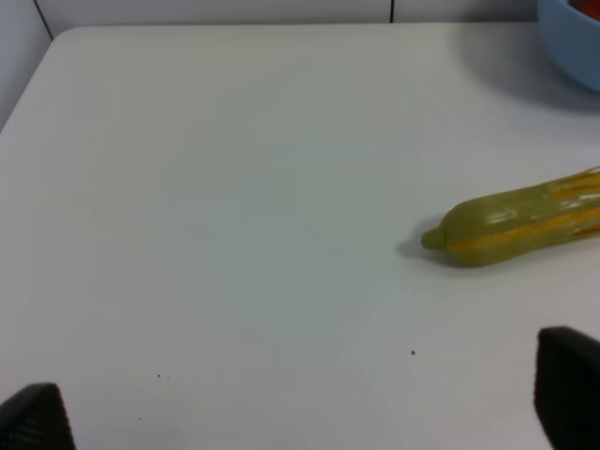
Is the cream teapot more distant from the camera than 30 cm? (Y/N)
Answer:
No cream teapot in view, so I can't say.
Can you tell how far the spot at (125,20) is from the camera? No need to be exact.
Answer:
Roughly 62 cm
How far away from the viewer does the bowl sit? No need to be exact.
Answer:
Roughly 47 cm
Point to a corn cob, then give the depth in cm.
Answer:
(519,229), 36 cm
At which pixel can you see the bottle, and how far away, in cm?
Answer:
I don't see any bottle in this image.
